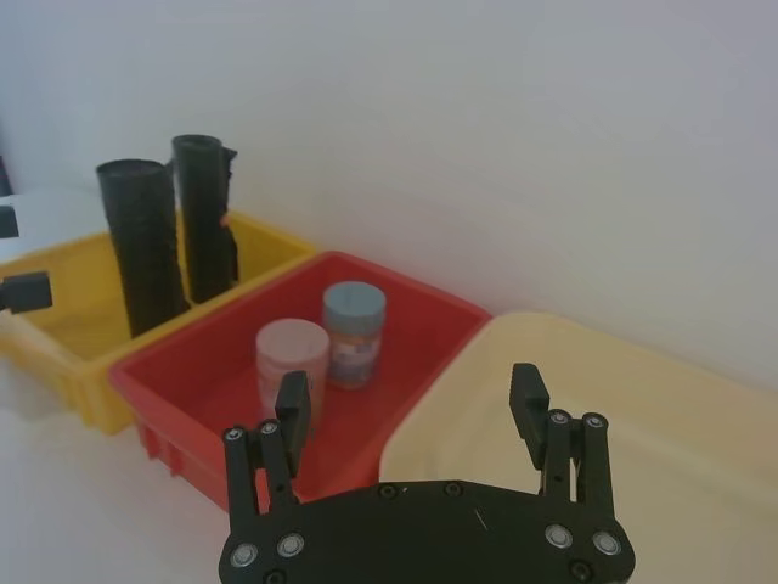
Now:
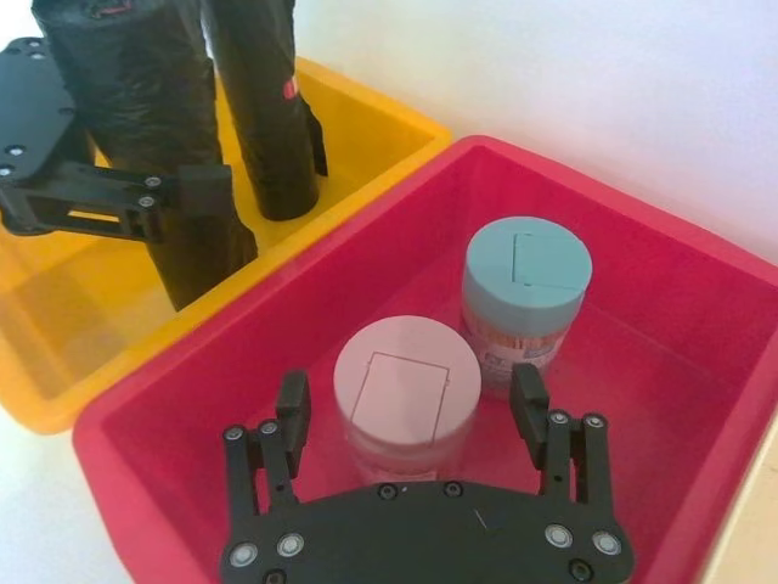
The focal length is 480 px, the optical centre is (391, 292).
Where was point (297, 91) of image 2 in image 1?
[227, 224]
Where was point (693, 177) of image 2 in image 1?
[442, 269]
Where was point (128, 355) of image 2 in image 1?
[134, 346]
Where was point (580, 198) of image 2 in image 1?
[386, 279]
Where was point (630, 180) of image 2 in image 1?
[416, 274]
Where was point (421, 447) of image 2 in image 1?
[302, 366]
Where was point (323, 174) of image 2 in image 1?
[235, 278]
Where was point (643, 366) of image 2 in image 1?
[429, 370]
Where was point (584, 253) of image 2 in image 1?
[381, 295]
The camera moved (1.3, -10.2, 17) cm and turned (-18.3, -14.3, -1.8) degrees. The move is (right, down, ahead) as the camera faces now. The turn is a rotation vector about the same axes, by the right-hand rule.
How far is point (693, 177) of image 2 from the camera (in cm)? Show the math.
Match in image 1: (442, 269)
Lens distortion: small
Without the rotation = (442, 269) rotated by (18.3, 14.3, 1.8) degrees = (582, 104)
Disparity in x = 582 - 693 = -111 px
Pixels from centre = 582 - 391 = 191 px
Depth = (focal length * move right - pixels from centre * move ahead) / disparity = (480 * 1.3 - 191 * 17) / (-111) = (624 - 3247) / (-111) = -2623 / (-111) = 23.6 cm
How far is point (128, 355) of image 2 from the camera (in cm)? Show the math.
Match in image 1: (134, 346)
Lens distortion: small
Without the rotation = (134, 346) rotated by (18.3, 14.3, 1.8) degrees = (271, 187)
Disparity in y = 187 - 355 = -168 px
Pixels from centre = 187 - 292 = -105 px
Depth = (focal length * move down - pixels from centre * move ahead) / disparity = (480 * (-10.2) - (-105) * 17) / (-168) = (-4896 - (-1785)) / (-168) = -3111 / (-168) = 18.5 cm
